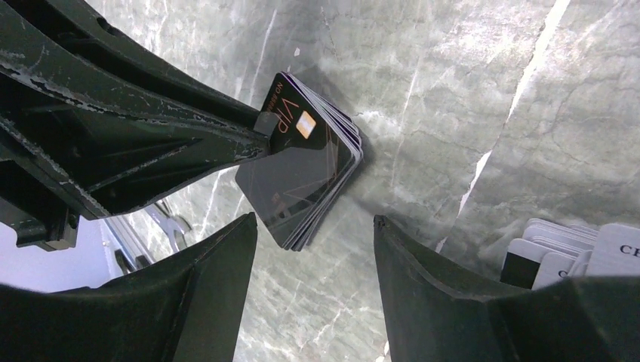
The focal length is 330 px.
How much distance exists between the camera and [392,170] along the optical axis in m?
0.141

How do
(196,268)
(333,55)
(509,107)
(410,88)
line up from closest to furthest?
(196,268) → (509,107) → (410,88) → (333,55)

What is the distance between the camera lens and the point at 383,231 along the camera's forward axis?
12.1cm

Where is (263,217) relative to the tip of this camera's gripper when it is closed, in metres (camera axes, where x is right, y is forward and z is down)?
(-0.032, 0.046, 0.004)

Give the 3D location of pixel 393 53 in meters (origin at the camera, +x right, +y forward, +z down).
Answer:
(0.026, 0.127, -0.049)

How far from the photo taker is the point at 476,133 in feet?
0.372

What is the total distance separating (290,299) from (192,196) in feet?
0.443

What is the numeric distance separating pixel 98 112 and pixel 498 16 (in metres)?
0.142

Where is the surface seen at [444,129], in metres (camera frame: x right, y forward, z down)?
(0.044, 0.121, -0.019)

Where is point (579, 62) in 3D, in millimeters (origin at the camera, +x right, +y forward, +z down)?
(70, 90, -33)

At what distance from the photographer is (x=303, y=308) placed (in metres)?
0.216

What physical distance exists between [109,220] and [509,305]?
64.8 cm

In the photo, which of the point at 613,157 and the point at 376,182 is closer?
the point at 613,157

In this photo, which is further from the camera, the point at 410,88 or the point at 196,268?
the point at 410,88

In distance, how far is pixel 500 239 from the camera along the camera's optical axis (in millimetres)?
117

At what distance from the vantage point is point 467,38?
0.353 feet

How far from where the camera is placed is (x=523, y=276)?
0.338 ft

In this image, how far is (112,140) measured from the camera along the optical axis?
13.4 cm

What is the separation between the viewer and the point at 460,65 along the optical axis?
111mm

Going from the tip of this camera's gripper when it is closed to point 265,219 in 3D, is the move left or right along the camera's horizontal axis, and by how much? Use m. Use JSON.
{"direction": "left", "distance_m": 0.030}

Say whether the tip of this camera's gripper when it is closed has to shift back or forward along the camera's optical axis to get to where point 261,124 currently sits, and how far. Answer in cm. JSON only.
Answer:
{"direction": "forward", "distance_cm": 1.8}

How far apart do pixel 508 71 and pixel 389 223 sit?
0.066 metres

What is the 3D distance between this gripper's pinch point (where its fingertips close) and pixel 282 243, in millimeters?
46

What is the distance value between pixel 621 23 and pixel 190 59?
0.233 meters

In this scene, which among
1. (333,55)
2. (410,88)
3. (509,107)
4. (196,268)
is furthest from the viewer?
(333,55)

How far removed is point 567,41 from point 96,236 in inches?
29.18

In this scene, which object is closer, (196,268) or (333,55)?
(196,268)
